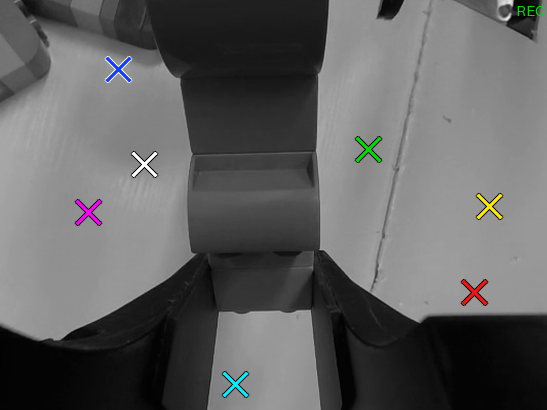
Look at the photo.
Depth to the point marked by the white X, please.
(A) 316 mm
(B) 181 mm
(A)

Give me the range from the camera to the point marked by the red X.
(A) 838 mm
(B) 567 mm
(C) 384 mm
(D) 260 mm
(C)

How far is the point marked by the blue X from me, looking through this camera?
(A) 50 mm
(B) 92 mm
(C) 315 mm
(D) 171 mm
(C)

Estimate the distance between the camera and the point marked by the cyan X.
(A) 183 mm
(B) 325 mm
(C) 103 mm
(B)

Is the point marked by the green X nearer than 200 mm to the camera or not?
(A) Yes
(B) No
(B)

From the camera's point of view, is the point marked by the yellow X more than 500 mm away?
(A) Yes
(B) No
(B)

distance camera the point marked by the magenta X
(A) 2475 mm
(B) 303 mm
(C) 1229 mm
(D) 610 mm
(B)

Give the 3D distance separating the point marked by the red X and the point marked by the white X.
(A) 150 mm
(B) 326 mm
(B)

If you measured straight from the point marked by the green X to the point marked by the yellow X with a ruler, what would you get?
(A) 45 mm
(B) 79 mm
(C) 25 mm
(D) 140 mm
(D)

